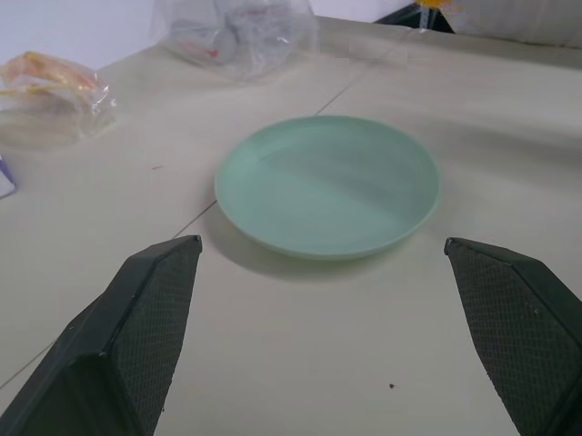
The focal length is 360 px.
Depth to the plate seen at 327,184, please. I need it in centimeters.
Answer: It's about 32.7 centimeters away.
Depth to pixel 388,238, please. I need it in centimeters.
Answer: It's about 27.1 centimeters away.
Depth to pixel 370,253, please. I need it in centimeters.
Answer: It's about 25.4 centimeters away.
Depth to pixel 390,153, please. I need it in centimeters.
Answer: It's about 34.7 centimeters away.
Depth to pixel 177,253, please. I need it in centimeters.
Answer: It's about 8.6 centimeters away.
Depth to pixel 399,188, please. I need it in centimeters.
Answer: It's about 31.6 centimeters away.
